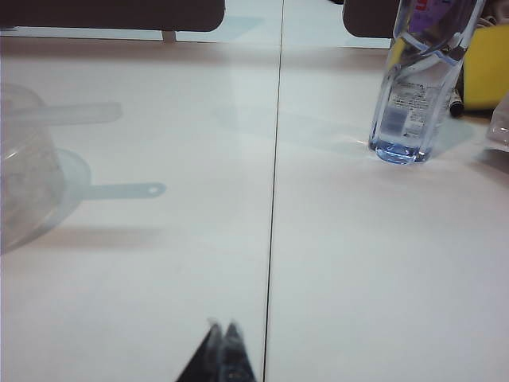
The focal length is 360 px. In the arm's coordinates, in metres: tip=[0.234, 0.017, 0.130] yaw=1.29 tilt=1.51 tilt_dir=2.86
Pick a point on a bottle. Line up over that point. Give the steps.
Bottle: pixel (417, 79)
Spot straight below the gripper: below the image
Gap right in the image ≈ 0.144 m
Gap up in the image ≈ 0.262 m
Image right, in the arm's axes = (cos(yaw), sin(yaw)) = (cos(1.29), sin(1.29)) = (0.277, 0.961)
Image up, in the arm's axes = (-sin(yaw), cos(yaw)) = (-0.961, 0.277)
Move = gap right × image right + gap up × image up = 0.144 × (0.277, 0.961) + 0.262 × (-0.961, 0.277) = (-0.212, 0.211) m
Target = tip + move = (0.234, 0.017) + (-0.212, 0.211) = (0.022, 0.228) m
Length of the move = √((-0.212)² + 0.211²) = 0.299 m
Lined up to begin with (within 0.02 m)? 0.299 ≥ 0.02, so no
